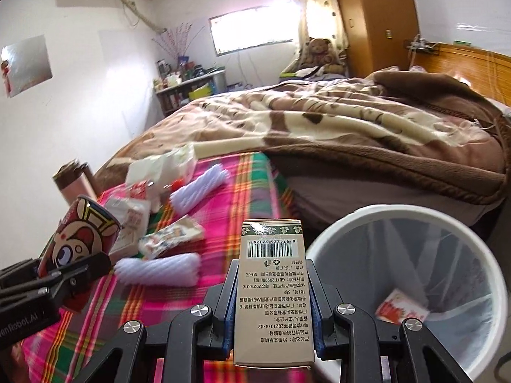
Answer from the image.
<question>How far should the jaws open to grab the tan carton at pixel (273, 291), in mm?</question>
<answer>29 mm</answer>
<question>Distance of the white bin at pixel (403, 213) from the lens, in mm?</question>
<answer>261 mm</answer>
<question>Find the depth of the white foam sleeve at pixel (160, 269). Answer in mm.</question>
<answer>222 mm</answer>
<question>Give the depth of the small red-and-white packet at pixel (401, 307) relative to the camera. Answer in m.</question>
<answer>0.266 m</answer>
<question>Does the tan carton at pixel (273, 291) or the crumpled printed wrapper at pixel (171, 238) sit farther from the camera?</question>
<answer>The crumpled printed wrapper</answer>
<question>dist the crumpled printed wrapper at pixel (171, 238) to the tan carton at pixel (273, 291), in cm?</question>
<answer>20.7 cm</answer>
